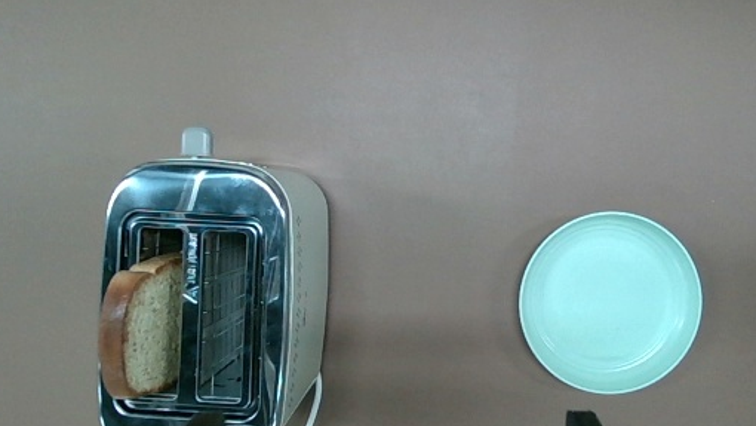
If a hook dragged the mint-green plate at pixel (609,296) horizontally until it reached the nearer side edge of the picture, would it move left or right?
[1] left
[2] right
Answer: 2
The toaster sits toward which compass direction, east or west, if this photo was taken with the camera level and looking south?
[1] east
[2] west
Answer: 1
